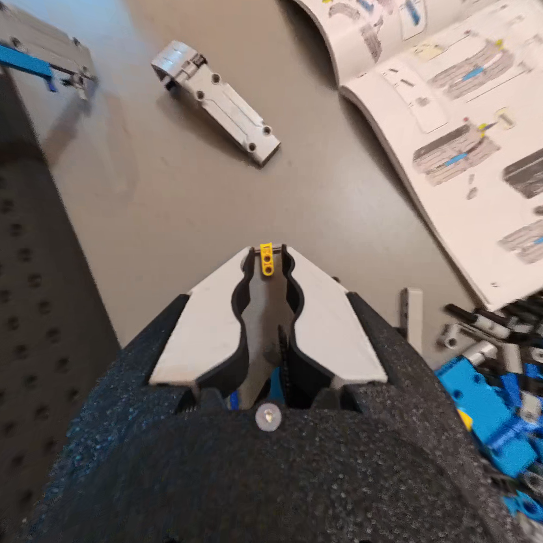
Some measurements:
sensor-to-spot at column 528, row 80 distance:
15 centimeters
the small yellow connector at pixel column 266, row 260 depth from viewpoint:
16 centimeters
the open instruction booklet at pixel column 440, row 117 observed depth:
15 centimeters
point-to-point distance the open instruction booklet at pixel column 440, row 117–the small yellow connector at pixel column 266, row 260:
15 centimeters
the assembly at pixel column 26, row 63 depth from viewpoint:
14 centimeters
